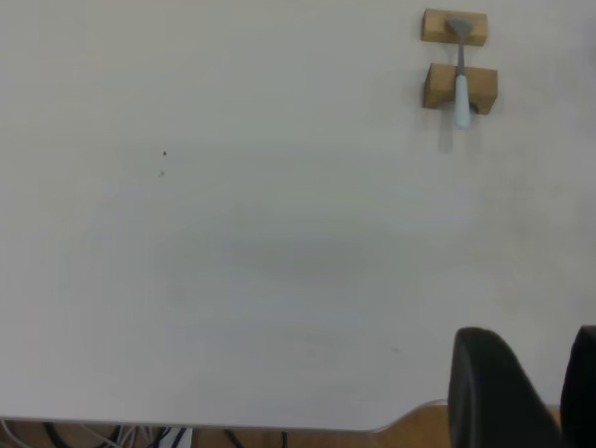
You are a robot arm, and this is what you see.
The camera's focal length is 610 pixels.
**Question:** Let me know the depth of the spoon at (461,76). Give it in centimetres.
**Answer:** The depth is 71.7 cm.

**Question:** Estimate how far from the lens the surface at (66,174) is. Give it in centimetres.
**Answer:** About 71.1 cm.

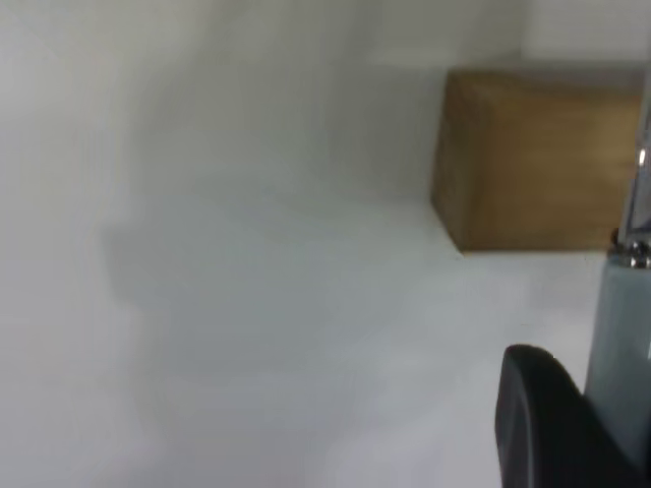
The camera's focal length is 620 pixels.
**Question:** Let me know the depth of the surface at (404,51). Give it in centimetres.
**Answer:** The depth is 28.6 cm.

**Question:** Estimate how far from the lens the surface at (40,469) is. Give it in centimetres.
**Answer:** About 37.9 cm.

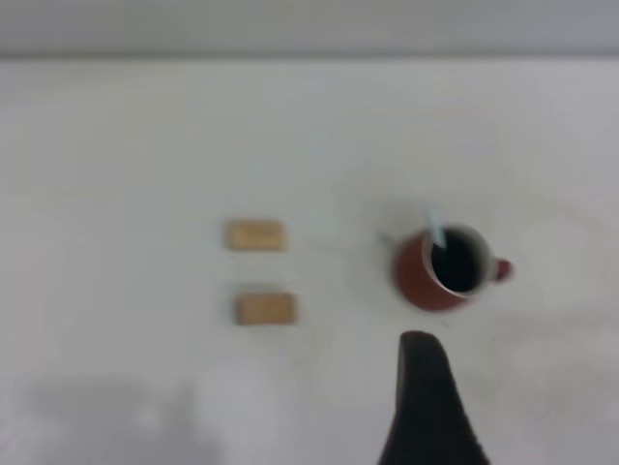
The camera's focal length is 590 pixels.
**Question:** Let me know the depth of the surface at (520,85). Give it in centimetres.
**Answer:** The depth is 81.7 cm.

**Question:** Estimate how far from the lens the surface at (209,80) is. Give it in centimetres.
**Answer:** About 71.3 cm.

